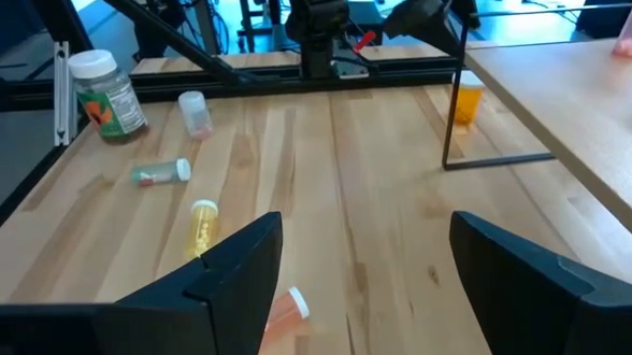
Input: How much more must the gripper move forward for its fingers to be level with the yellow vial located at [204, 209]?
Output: 221 mm in the pointing direction.
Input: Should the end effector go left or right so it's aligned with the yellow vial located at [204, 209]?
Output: Going by the photo, left.
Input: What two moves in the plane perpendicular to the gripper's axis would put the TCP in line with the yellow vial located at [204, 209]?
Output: Move 151 mm to the left and 107 mm down.
